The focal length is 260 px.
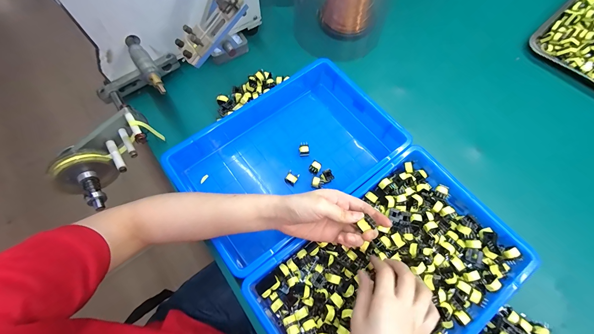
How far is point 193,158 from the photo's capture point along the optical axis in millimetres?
491

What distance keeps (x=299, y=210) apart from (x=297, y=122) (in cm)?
25.7

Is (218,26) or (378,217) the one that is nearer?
(378,217)

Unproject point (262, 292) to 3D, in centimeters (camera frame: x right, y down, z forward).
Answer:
(-5.1, 18.5, 39.0)

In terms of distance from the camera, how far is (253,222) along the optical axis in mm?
349

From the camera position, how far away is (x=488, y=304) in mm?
358

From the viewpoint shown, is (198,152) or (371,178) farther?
(198,152)

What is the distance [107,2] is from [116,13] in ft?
0.07

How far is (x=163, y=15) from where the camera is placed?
481 millimetres

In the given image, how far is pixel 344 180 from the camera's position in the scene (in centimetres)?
49.1

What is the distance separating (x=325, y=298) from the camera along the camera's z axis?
14.36 inches

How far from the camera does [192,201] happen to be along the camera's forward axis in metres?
0.36

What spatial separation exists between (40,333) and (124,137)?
35.0cm

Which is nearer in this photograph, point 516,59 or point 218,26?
point 218,26

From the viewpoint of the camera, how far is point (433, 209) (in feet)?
1.43

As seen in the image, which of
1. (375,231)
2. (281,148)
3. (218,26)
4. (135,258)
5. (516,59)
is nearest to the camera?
(375,231)

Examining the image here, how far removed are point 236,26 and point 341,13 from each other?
9.42 inches

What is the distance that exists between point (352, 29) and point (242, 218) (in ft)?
1.72

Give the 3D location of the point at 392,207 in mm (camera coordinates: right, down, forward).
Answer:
(152, 64, 418)

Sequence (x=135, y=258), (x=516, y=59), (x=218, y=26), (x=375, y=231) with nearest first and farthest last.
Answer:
1. (x=375, y=231)
2. (x=218, y=26)
3. (x=516, y=59)
4. (x=135, y=258)

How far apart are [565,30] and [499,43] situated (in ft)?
0.42

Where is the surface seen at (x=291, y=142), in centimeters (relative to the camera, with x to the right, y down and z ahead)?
(-1.1, -4.9, 51.8)

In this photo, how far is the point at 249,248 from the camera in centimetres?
44.6
